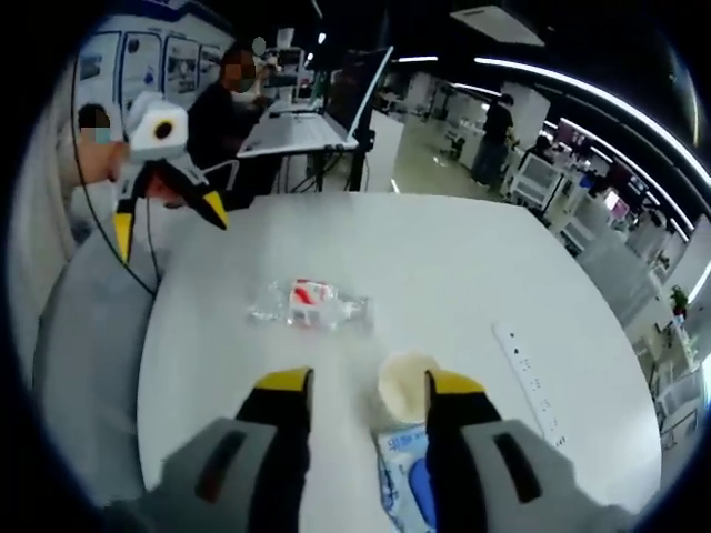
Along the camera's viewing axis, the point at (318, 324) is 31.5 cm out.
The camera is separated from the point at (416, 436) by 20.7 cm.
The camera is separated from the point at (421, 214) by 57.6 cm.
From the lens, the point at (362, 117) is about 54.6 cm away.
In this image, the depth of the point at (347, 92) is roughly 48.6 cm.
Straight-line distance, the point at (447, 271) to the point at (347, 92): 51.9 cm.
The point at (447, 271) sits 43.5 cm from the camera.
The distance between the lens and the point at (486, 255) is 49.9 cm.
